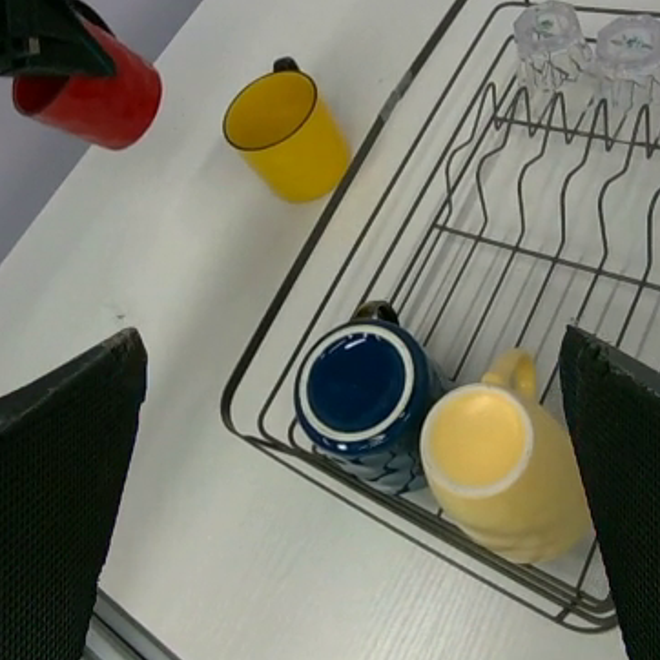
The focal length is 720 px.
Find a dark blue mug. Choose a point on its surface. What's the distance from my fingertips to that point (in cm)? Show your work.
Where the fingertips would meet: pixel (348, 345), depth: about 14.9 cm
Dark blue mug: pixel (367, 380), depth: about 40.6 cm
Forward = object depth - fingertip depth = 40.6 - 14.9 = 25.7 cm
Right of the fingertips: about 0.8 cm
Down from the fingertips: about 5.5 cm
Distance = sqrt(forward^2 + right^2 + down^2) = sqrt(25.7^2 + 0.8^2 + 5.5^2) = 26.3 cm
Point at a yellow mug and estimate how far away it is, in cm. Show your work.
Pixel: (301, 143)
Edges: (255, 169), (325, 104)
Size in pixels = sqrt((325 - 255)^2 + (169 - 104)^2) = 96 px
True size: about 7.9 cm
Distance = focal length * true size / size in pixels = 720 * 7.9 / 96 = 59.2 cm
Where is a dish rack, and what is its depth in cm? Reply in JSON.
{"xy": [513, 216], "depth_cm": 55.0}
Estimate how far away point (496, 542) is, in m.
0.35
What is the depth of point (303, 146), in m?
0.59
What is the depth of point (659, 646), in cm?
10.0
